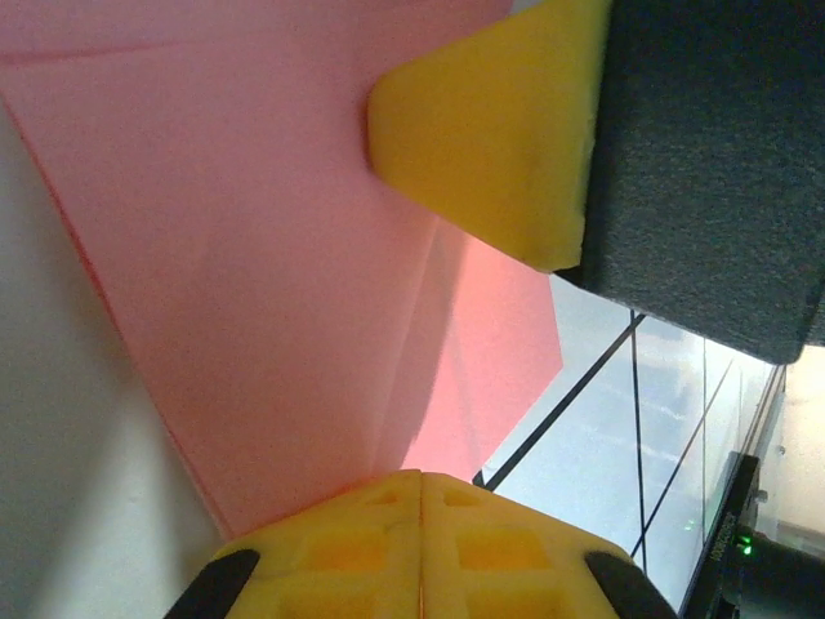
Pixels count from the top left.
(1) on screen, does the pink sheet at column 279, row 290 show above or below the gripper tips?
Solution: above
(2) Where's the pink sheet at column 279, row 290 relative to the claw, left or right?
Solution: left
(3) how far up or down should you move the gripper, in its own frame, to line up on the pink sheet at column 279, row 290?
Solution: 4 cm up
